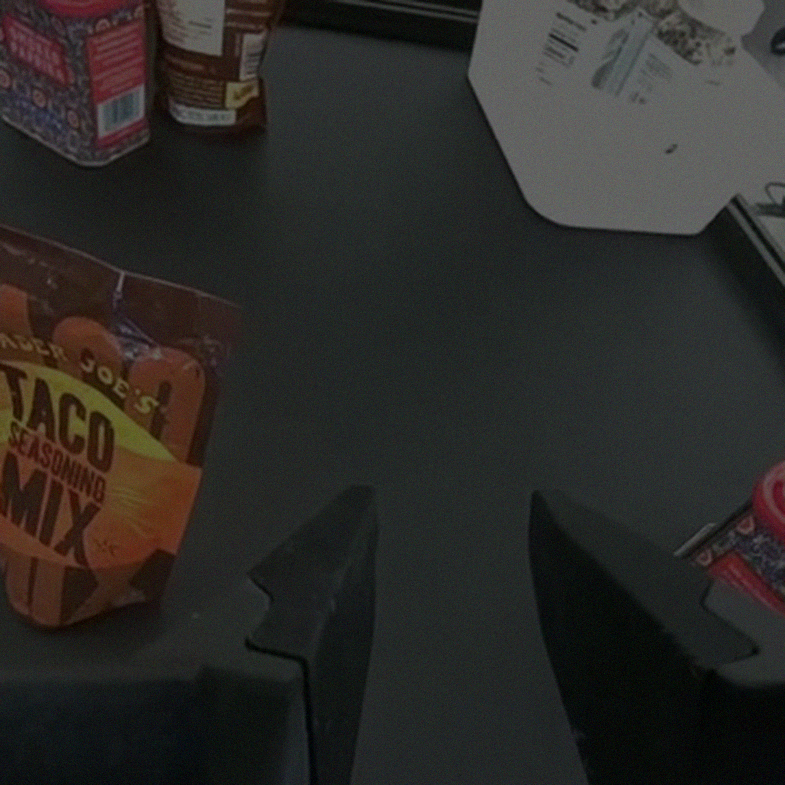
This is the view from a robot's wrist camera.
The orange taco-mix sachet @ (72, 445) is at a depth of 6.9 inches.
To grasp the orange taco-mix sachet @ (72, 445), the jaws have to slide left.
